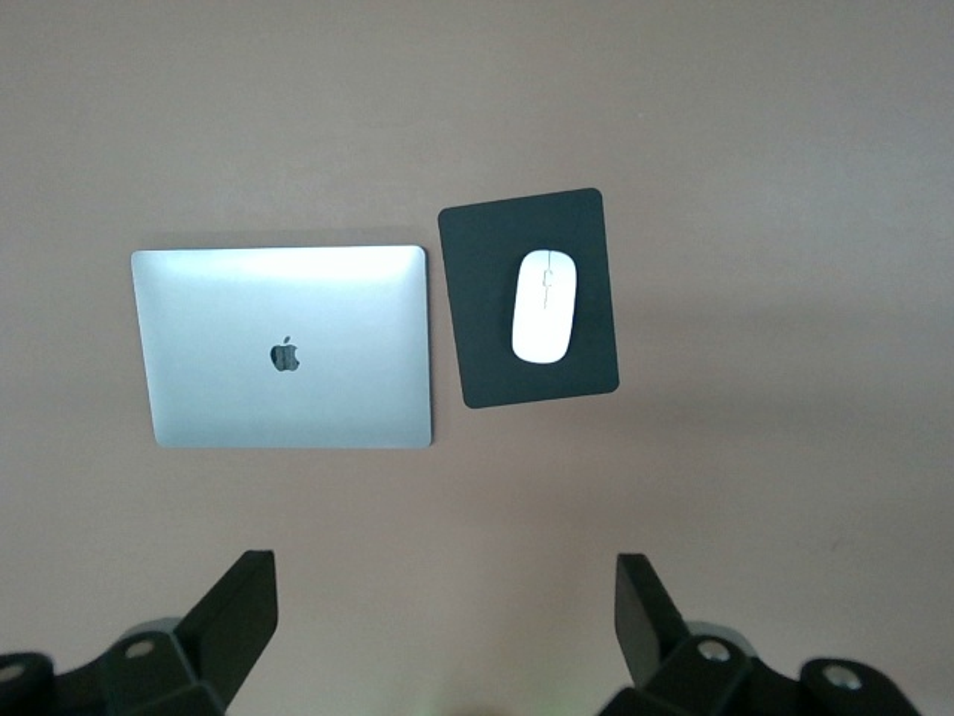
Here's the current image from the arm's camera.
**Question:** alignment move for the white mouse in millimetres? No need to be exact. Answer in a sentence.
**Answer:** Jog 71mm to the right and 85mm up.

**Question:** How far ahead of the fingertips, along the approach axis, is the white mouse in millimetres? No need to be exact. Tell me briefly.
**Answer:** 408mm along the approach axis.

